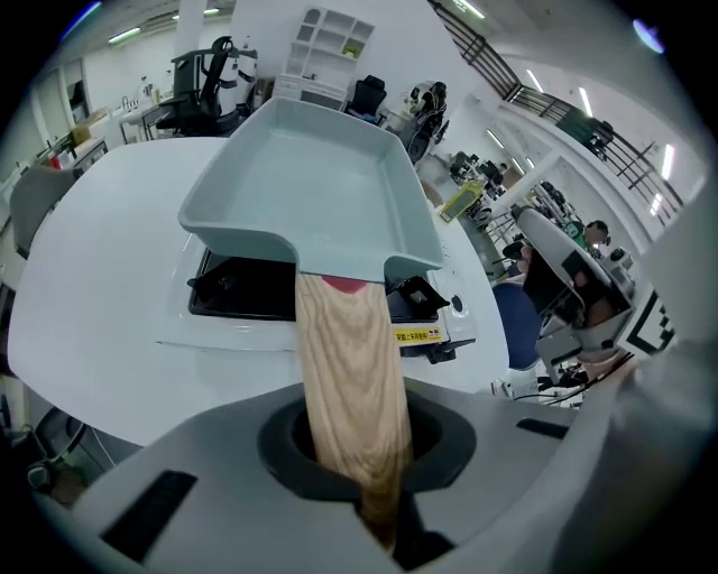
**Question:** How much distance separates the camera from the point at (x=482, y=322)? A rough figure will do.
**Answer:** 14 in

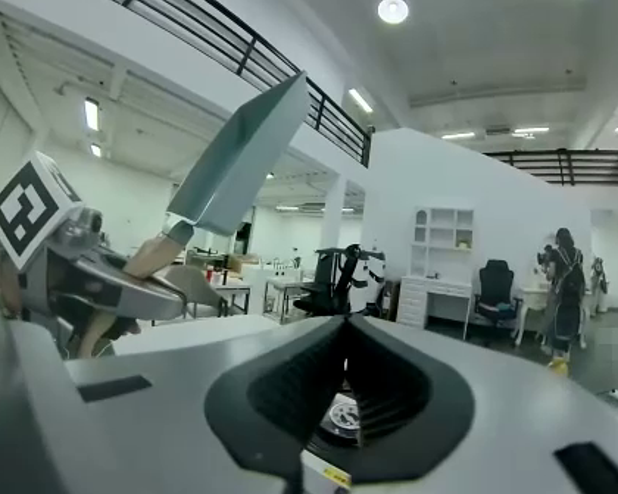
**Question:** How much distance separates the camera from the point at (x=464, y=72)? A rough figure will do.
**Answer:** 146 in

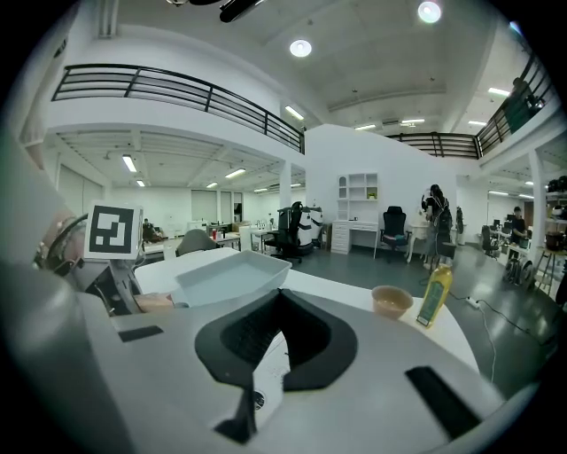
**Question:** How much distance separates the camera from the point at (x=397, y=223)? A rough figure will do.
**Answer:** 95 in

